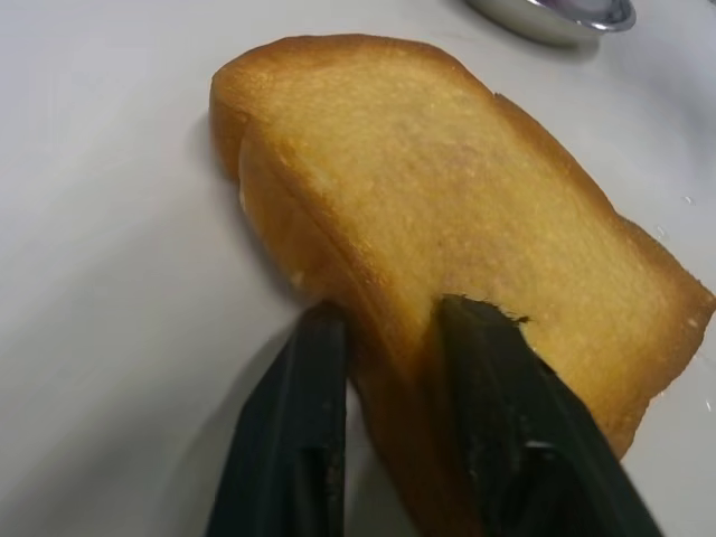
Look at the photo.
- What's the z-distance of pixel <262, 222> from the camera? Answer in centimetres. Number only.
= 10.2
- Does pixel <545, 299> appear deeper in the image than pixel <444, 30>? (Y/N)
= N
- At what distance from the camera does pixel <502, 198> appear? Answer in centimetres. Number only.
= 12.3
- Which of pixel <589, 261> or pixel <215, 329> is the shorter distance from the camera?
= pixel <215, 329>
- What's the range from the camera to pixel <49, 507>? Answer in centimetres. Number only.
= 7.0
